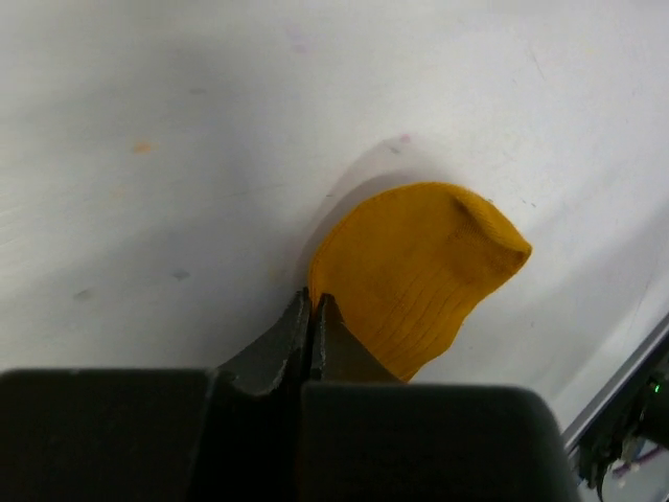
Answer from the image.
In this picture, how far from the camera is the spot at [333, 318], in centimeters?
11.4

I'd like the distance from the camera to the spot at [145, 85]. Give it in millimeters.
108

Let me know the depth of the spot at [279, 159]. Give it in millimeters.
134

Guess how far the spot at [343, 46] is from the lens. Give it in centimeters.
13.7

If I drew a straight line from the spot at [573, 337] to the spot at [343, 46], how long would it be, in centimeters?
27.0

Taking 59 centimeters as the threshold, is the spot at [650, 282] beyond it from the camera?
No

